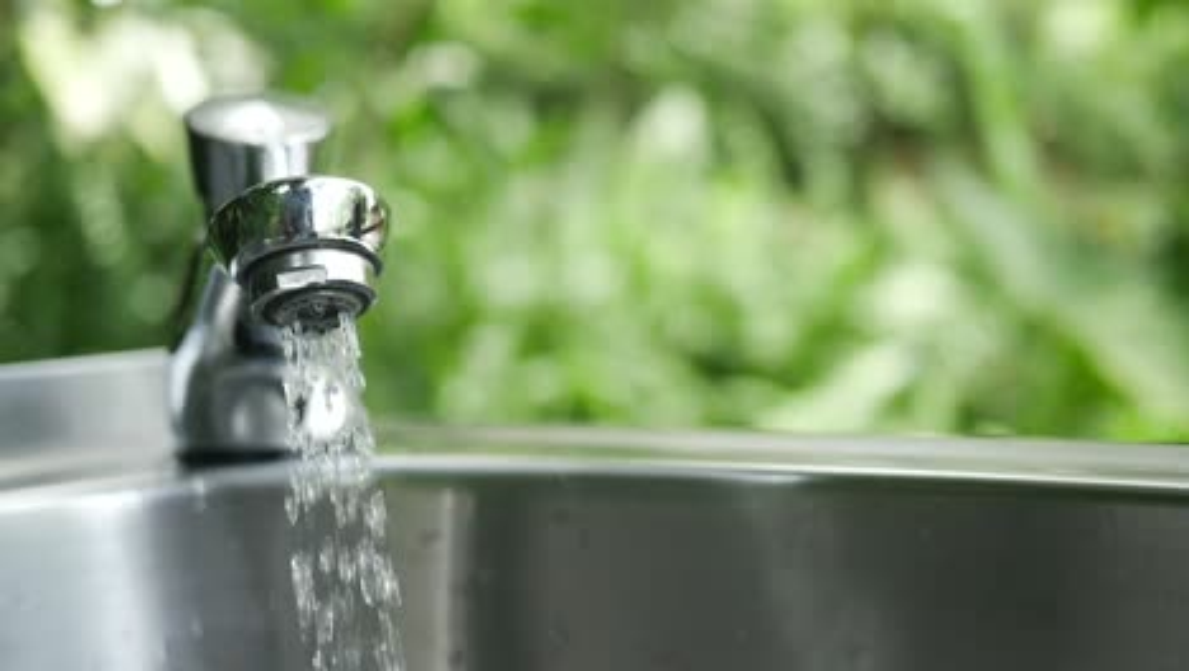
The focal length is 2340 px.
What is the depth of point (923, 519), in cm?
59.8
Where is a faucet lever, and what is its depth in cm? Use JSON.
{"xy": [250, 143], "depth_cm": 62.0}
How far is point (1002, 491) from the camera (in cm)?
58.8
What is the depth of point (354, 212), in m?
0.553
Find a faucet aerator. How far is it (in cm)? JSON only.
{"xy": [311, 285], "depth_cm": 55.2}
